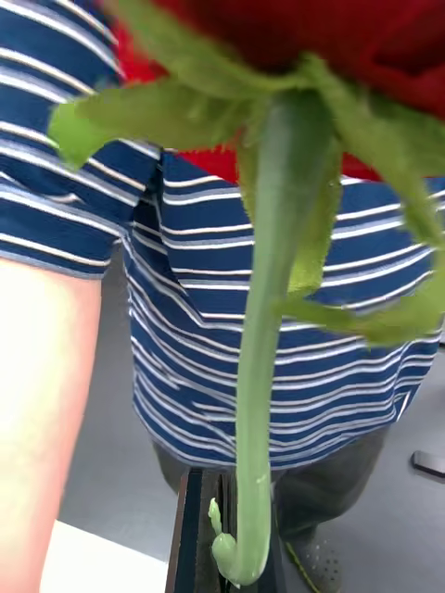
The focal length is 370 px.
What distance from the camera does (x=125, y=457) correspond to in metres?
1.326

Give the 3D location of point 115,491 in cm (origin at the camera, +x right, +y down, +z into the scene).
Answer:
(-34.8, 66.0, 123.0)

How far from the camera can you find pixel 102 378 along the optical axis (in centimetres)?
163.1

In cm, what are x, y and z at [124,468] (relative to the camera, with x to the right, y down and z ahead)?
(-33.3, 61.0, 129.4)

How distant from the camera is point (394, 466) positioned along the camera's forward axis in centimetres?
126.5

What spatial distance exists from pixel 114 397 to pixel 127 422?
149 millimetres

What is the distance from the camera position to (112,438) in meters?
1.389

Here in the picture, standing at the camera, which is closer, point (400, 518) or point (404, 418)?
point (400, 518)

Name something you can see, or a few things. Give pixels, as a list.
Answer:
- red flower (265, 352)

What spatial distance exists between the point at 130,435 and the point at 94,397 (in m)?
0.265

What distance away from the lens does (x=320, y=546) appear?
1084 mm

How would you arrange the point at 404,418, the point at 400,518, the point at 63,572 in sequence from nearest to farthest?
1. the point at 63,572
2. the point at 400,518
3. the point at 404,418

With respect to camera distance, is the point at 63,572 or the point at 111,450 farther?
the point at 111,450

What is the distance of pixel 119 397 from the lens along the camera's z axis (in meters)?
1.542

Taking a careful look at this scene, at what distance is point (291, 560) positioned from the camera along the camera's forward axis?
106.0cm

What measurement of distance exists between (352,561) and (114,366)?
3.848ft

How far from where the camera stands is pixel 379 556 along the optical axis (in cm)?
105.8

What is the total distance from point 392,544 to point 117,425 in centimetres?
101.4
